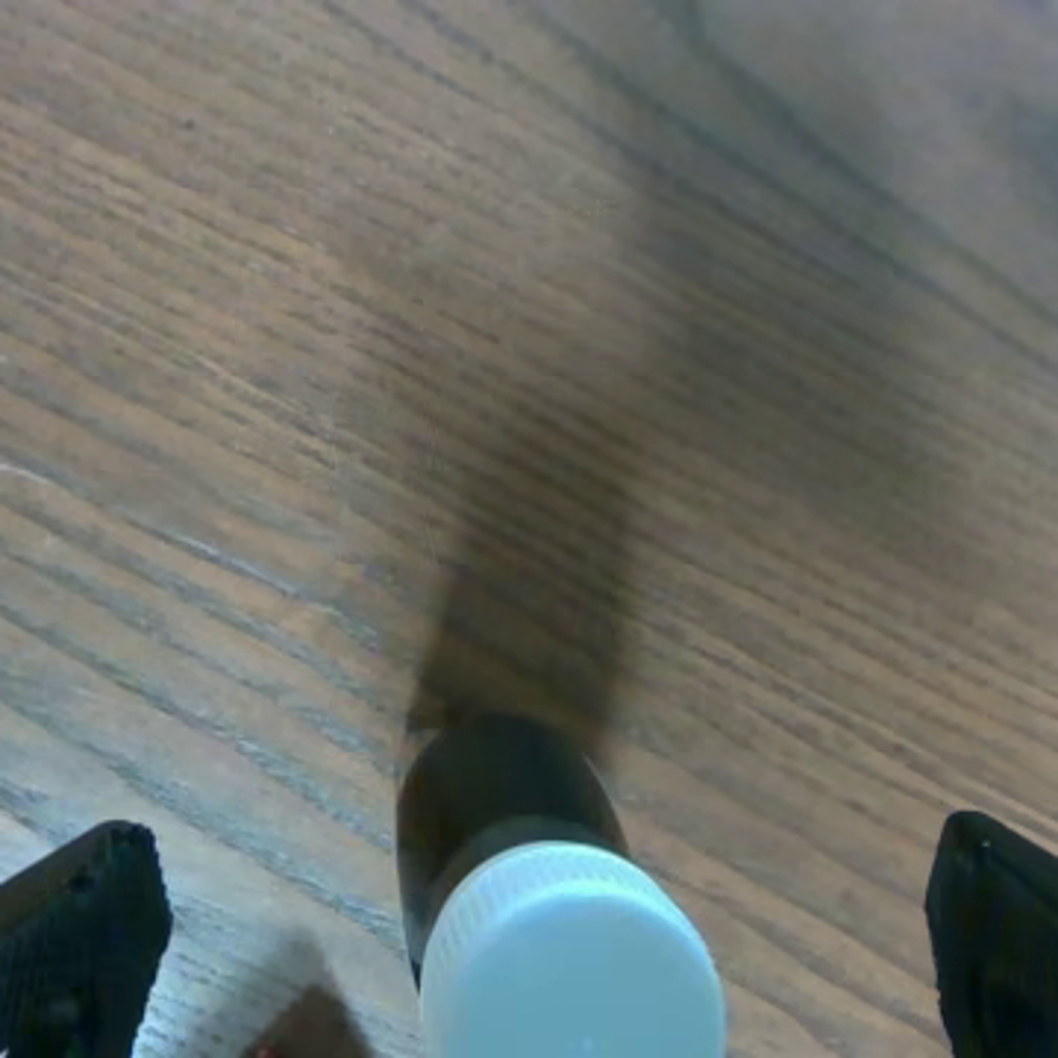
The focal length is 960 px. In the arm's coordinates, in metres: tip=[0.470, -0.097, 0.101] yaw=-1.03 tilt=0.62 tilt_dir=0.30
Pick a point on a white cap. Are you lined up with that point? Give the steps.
White cap: at (571, 956)
Spot straight below the gripper: (515, 867)
Error right in the picture ≈ 0.005 m
Error up in the picture ≈ -0.008 m
Picture right, in the arm's axes = (cos(yaw), sin(yaw)) = (cos(-1.03), sin(-1.03)) = (0.515, -0.857)
Picture up, in the arm's axes = (-sin(yaw), cos(yaw)) = (0.857, 0.515)
Move = error right × picture right + error up × picture up = 0.005 × (0.515, -0.857) + (-0.008) × (0.857, 0.515) = (-0.004, -0.008) m
New position = tip + move = (0.470, -0.097) + (-0.004, -0.008) = (0.466, -0.105) m
Length of the move = √((-0.004)² + (-0.008)²) = 0.009 m
Lined up (within 0.02 m)? 0.009 < 0.02, so yes
